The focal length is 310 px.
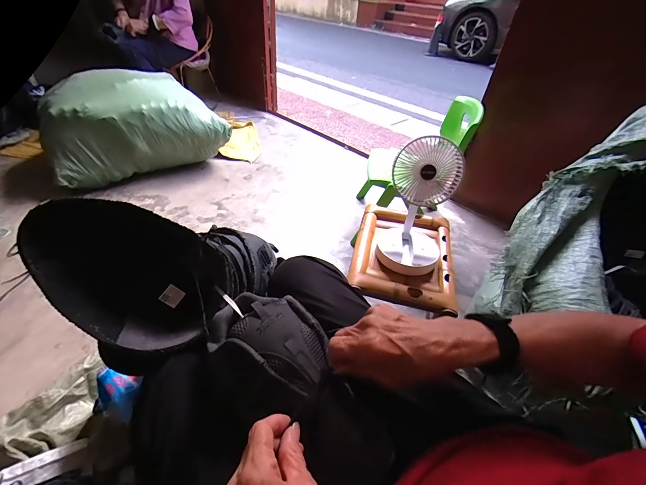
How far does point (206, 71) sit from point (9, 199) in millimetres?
1594

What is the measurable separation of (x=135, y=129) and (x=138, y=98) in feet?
0.494

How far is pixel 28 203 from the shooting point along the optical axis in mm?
1333

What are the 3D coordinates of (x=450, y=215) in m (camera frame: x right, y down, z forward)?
(0.621, -0.130, 1.511)

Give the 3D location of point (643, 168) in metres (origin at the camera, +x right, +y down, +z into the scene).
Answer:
(0.619, -0.144, 0.598)

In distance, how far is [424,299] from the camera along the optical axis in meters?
0.737

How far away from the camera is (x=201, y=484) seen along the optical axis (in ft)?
0.983

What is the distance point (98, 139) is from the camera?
130.6 centimetres

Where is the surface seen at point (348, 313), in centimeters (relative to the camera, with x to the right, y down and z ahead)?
(3.4, 9.5, 41.5)

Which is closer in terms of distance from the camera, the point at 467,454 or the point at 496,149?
the point at 467,454

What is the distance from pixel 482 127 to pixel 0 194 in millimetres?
2130

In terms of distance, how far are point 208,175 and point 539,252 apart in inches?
58.55

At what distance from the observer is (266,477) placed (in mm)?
221

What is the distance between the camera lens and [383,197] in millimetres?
1199

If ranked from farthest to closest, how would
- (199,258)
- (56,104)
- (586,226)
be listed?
(56,104) > (586,226) > (199,258)

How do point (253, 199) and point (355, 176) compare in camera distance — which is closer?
point (253, 199)

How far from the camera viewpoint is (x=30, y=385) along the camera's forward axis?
2.607ft

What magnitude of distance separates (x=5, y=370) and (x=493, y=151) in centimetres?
195.8

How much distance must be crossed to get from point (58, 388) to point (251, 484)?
2.334ft

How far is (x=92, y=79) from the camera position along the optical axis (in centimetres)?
131.1

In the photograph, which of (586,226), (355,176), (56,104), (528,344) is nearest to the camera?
(528,344)

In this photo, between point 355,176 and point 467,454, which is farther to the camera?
point 355,176

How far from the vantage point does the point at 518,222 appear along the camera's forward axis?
2.220 feet
